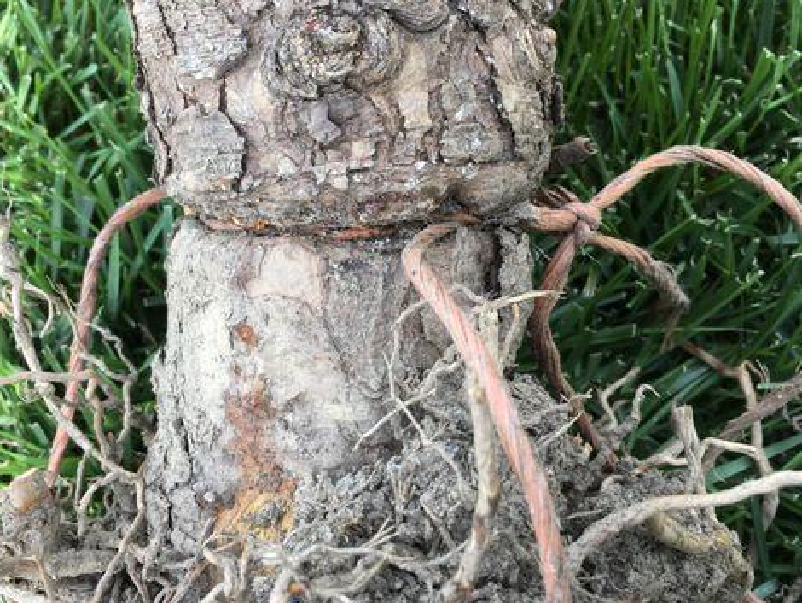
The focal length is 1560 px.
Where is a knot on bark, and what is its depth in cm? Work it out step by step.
Location: (333, 53)
Opposite edges: (265, 67), (400, 40)
Size in the image = √((400 − 265)² + (67 − 40)²) = 138 px
Real size ≈ 3.6 cm
Distance = focal length × real size ÷ size in the image = 1560 × 3.6 ÷ 138 = 40.7 cm
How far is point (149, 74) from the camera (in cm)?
44.4
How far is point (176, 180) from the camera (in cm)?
44.1
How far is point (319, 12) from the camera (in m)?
0.41
